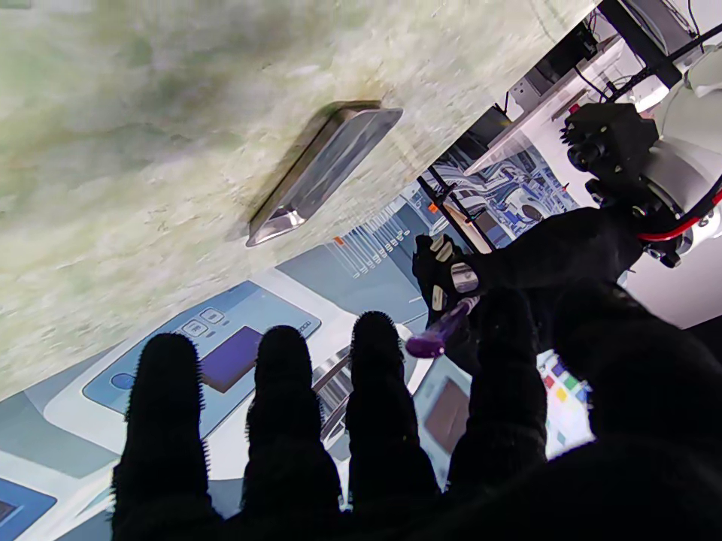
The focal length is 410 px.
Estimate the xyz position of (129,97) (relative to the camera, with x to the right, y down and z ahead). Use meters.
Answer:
(-0.117, -0.088, 0.215)

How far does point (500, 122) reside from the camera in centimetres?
220.3

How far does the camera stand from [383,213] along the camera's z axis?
1216 mm

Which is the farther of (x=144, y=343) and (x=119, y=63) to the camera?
(x=144, y=343)

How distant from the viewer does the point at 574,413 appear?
1183 millimetres

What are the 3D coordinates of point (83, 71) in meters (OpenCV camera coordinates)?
(-0.122, -0.088, 0.186)

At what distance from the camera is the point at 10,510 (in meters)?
0.447

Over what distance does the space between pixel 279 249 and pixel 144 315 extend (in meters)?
0.241

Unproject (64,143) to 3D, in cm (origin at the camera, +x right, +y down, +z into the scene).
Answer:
(-14.9, -6.4, 21.4)

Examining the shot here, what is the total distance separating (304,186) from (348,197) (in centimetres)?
28.1

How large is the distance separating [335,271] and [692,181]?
76.5 cm

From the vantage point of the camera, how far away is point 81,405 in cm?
53.4

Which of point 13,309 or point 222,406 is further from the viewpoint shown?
point 222,406

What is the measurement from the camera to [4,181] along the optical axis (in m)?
0.210

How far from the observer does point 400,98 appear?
464mm

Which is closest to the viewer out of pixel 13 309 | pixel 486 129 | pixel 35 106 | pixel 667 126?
pixel 35 106

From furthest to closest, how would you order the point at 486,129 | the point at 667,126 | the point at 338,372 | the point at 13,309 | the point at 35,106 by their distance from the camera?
the point at 486,129 → the point at 338,372 → the point at 13,309 → the point at 667,126 → the point at 35,106

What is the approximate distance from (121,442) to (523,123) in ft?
7.223

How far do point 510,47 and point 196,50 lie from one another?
513 mm

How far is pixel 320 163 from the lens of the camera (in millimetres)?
422

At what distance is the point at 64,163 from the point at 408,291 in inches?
35.37

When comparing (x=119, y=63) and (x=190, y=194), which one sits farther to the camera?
(x=190, y=194)

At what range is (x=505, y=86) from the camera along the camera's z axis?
786 mm
